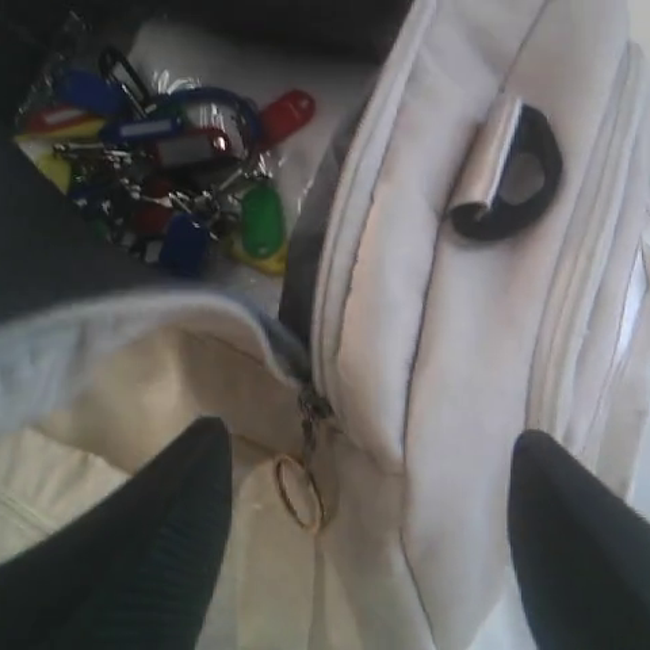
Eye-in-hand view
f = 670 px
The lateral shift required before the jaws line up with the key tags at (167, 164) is 13.7 cm to the left.
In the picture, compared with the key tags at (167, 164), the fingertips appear lower.
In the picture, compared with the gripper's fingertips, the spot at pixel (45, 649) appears lower.
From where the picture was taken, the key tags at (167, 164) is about 45.9 cm away.
